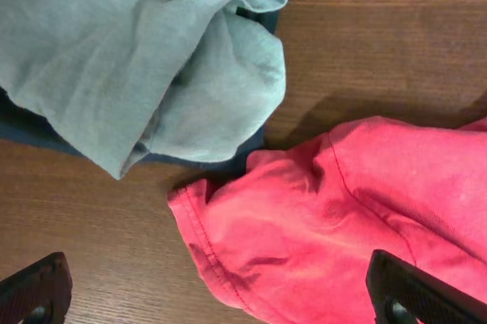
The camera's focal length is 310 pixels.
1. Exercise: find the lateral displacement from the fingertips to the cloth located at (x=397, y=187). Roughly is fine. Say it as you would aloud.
ten centimetres to the right
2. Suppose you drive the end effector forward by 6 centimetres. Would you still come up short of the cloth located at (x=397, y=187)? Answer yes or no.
yes
